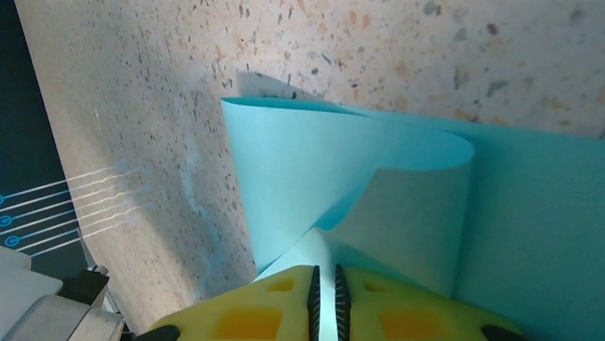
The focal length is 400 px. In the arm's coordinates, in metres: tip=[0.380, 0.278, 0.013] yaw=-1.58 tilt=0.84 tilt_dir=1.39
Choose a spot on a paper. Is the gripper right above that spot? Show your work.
Paper: at (301, 164)
Where the gripper would land: (342, 275)
Gap right in the image: about -0.013 m
Gap up in the image: about 0.026 m
Image right, in the arm's axes = (cos(yaw), sin(yaw)) = (cos(-1.58), sin(-1.58)) = (-0.009, -1.000)
Image up, in the arm's axes = (-sin(yaw), cos(yaw)) = (1.000, -0.009)
Move = gap right * image right + gap up * image up = -0.013 * (-0.009, -1.000) + 0.026 * (1.000, -0.009) = (0.026, 0.013) m
Goal = tip + move = (0.380, 0.278) + (0.026, 0.013) = (0.406, 0.291) m
Distance to move = sqrt(0.026^2 + 0.013^2) = 0.029 m
Lined up (within 0.02 m)? 0.029 >= 0.02, so no
